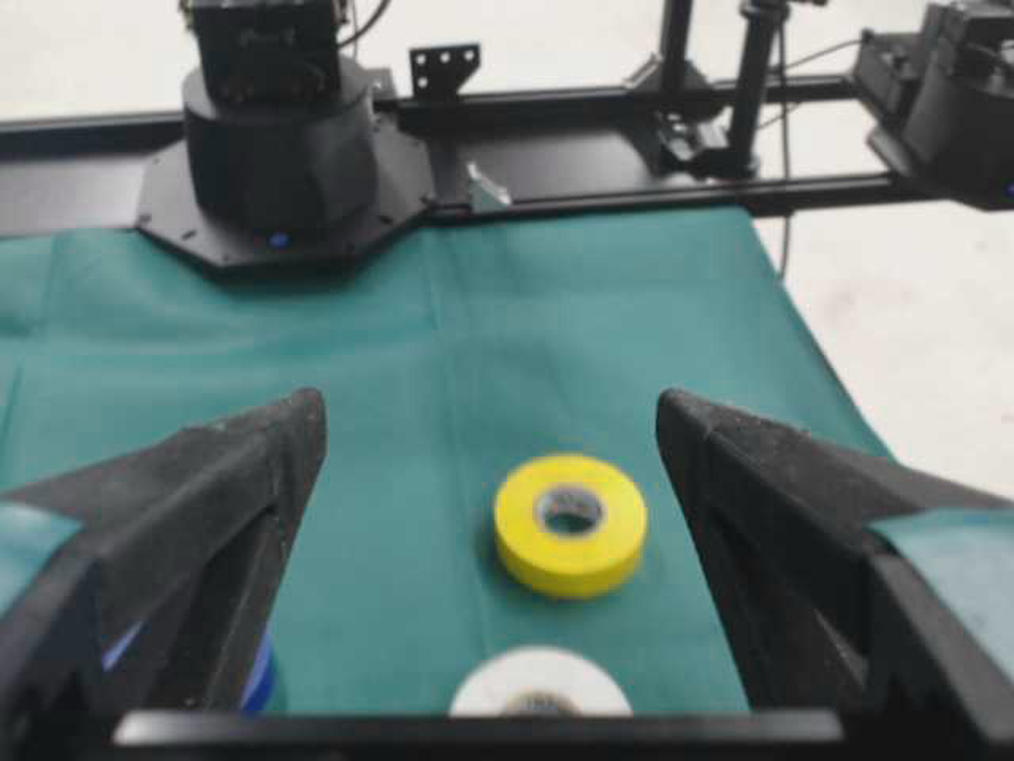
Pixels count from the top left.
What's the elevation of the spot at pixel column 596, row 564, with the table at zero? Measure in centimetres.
Measured up from the table, the spot at pixel column 596, row 564 is at 1.7 centimetres.

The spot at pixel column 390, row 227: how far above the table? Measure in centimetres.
The spot at pixel column 390, row 227 is 1.7 centimetres above the table.

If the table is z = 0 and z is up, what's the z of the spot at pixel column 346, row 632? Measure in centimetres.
The spot at pixel column 346, row 632 is 0.0 centimetres above the table.

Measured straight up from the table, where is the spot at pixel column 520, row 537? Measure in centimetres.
Relative to the table, the height of the spot at pixel column 520, row 537 is 1.7 centimetres.

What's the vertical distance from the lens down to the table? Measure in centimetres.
The camera is 39.2 centimetres above the table.

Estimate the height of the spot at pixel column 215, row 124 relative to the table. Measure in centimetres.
Relative to the table, the height of the spot at pixel column 215, row 124 is 9.3 centimetres.

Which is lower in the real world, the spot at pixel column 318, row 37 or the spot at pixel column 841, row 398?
The one that's lower is the spot at pixel column 841, row 398.

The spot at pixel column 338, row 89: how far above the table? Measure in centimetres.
The spot at pixel column 338, row 89 is 9.9 centimetres above the table.

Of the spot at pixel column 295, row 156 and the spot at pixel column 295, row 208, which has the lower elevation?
Of the spot at pixel column 295, row 156 and the spot at pixel column 295, row 208, the spot at pixel column 295, row 208 is lower.

